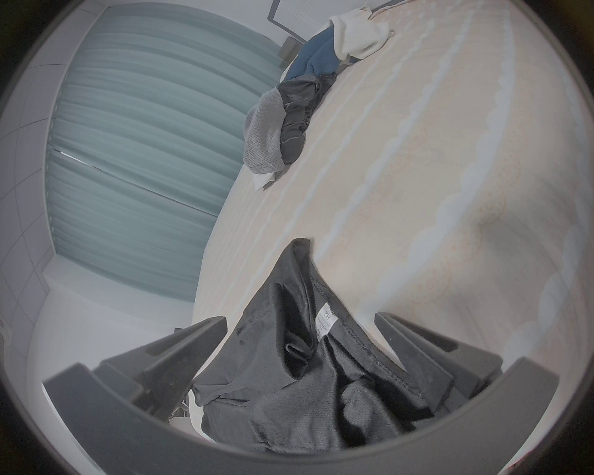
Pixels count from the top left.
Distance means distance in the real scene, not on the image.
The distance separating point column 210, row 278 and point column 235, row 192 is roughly forty-nine centimetres.
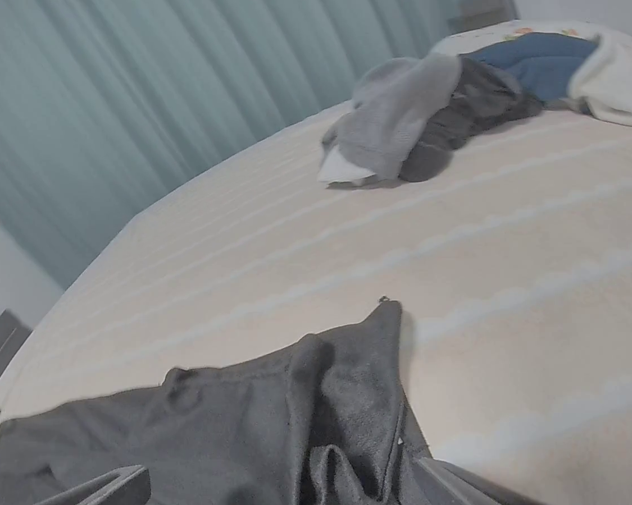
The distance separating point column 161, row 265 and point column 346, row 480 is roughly forty-nine centimetres.
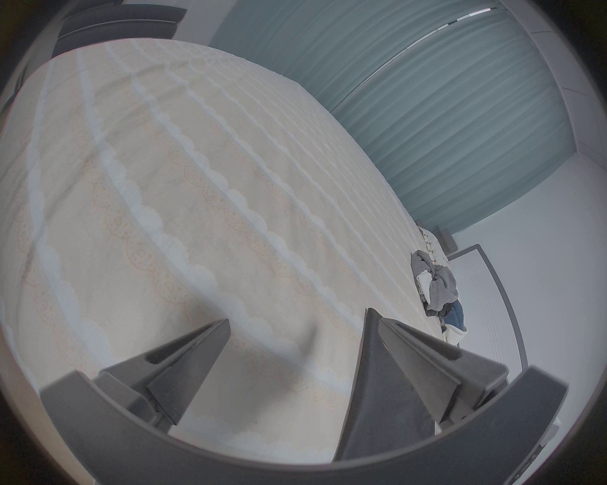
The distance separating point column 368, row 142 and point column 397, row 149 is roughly twenty-six centimetres.
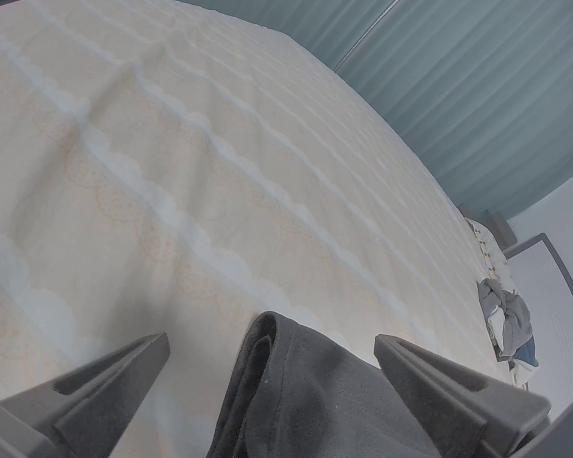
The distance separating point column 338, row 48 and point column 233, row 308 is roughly one hundred forty-eight centimetres.
